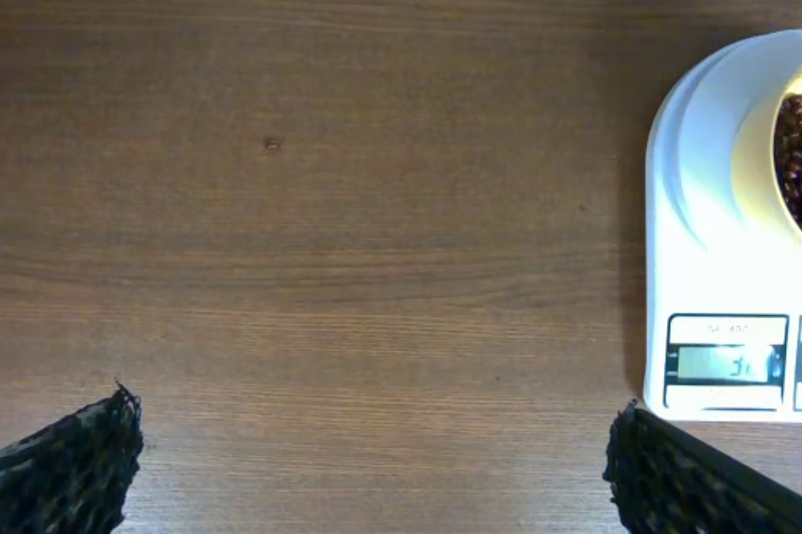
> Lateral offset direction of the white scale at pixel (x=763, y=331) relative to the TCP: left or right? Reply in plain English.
Relative to the gripper, the white scale at pixel (x=763, y=331) is on the right.
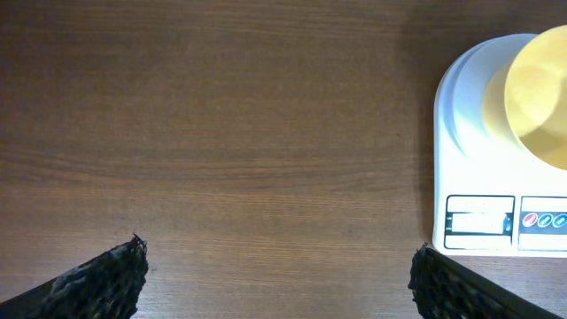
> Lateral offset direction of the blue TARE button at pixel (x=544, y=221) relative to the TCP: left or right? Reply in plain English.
Relative to the gripper, the blue TARE button at pixel (x=544, y=221) is on the right.
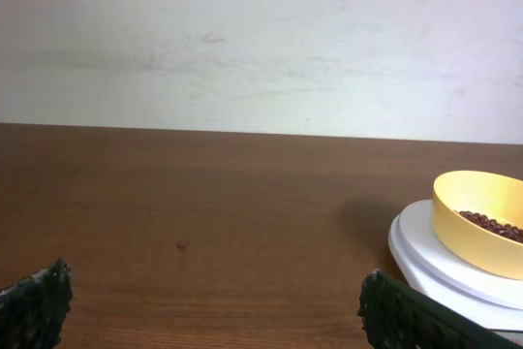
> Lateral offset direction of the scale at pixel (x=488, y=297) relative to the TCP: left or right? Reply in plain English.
Relative to the gripper, the scale at pixel (x=488, y=297) is on the right.
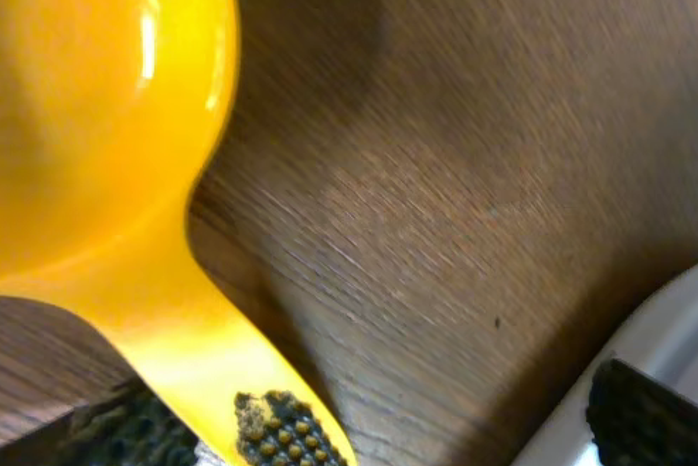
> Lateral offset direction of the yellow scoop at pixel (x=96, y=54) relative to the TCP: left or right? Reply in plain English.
Relative to the gripper, the yellow scoop at pixel (x=96, y=54) is on the left.
